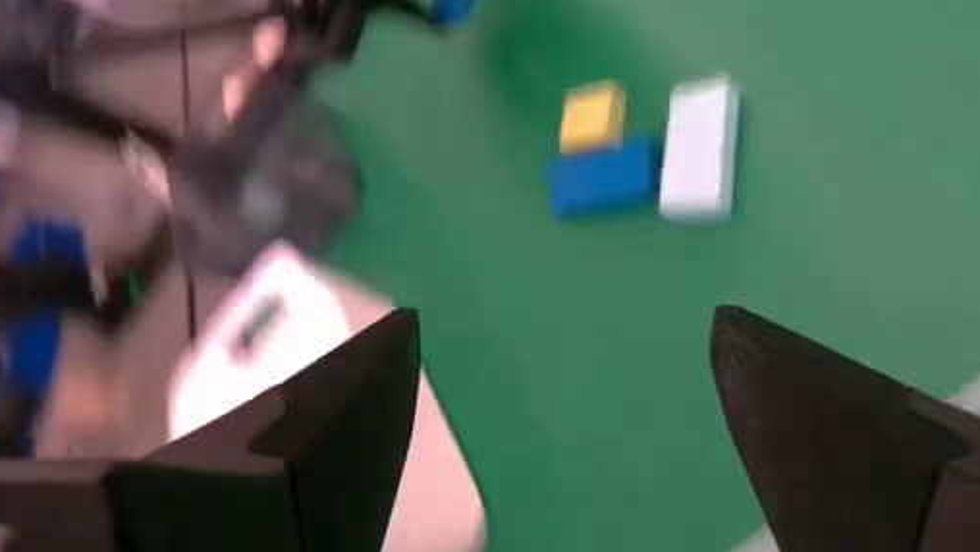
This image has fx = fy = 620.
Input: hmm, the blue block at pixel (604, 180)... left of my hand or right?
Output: Right
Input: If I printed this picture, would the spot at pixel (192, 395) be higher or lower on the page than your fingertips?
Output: Lower
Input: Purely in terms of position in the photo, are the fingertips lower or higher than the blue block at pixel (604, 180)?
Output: Lower
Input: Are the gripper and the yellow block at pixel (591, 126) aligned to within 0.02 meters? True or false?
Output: False
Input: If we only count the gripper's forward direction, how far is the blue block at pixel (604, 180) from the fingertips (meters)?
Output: 0.203 meters
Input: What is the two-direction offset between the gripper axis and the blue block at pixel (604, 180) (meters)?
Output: Right 0.040 meters / down 0.033 meters
